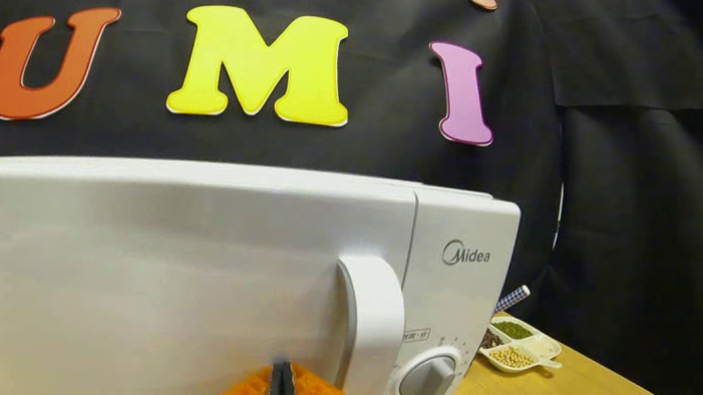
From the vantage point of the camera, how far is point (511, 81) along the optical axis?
0.75m

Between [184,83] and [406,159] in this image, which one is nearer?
[184,83]

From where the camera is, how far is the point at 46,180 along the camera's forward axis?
76mm

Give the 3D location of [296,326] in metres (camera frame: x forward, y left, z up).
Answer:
(0.114, 0.020, -0.057)

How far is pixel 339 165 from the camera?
58.8 centimetres

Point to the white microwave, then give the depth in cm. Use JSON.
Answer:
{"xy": [131, 290], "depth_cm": 9.1}

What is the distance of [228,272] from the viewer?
0.339ft

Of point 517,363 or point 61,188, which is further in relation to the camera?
point 517,363

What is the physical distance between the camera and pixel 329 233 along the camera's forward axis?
0.11 metres

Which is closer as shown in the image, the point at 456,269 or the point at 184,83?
the point at 456,269

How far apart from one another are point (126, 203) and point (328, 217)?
71 mm

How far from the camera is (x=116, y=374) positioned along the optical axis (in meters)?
0.09

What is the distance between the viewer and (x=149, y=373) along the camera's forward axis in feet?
0.31

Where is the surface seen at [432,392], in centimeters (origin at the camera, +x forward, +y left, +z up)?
(12.9, -4.6, -10.7)

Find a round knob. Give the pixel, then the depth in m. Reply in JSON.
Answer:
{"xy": [429, 379], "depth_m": 0.134}

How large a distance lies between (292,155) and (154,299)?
48.3cm

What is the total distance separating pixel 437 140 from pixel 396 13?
0.36 metres

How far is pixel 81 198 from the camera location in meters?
0.08

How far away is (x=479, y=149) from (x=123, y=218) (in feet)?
2.40
